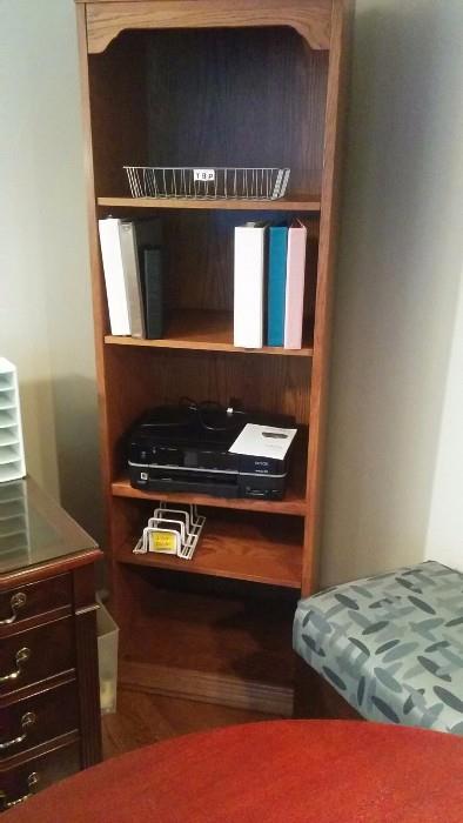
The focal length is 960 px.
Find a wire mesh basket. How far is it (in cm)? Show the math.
Position in the image: (207, 182)
Opposite edges: (128, 181), (287, 183)
Size in pixels = √((287 - 128)² + (183 - 181)²) = 159 px
Real size ≈ 41.4 cm
Depth = focal length · real size / size in pixels = 960 · 41.4 / 159 = 250.0 cm
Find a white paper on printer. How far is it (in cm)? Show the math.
Position in the image: (263, 441)
Opposite edges: (232, 443), (293, 439)
Size in pixels = √((293 - 232)² + (443 - 439)²) = 61 px
Real size ≈ 15.9 cm
Depth = focal length · real size / size in pixels = 960 · 15.9 / 61 = 250.2 cm
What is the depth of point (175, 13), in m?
2.160
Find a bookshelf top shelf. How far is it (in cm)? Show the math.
Position in the image: (219, 203)
Opposite edges: (96, 201), (320, 203)
Size in pixels = √((320 - 96)² + (203 - 201)²) = 224 px
Real size ≈ 51.3 cm
Depth = focal length · real size / size in pixels = 960 · 51.3 / 224 = 219.9 cm
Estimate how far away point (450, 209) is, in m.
2.459
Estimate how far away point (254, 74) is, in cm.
251.4
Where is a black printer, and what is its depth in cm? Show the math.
Position in the image: (205, 452)
Opposite edges: (127, 445), (288, 460)
Size in pixels = √((288 - 127)² + (460 - 445)²) = 162 px
Real size ≈ 41.8 cm
Depth = focal length · real size / size in pixels = 960 · 41.8 / 162 = 247.7 cm
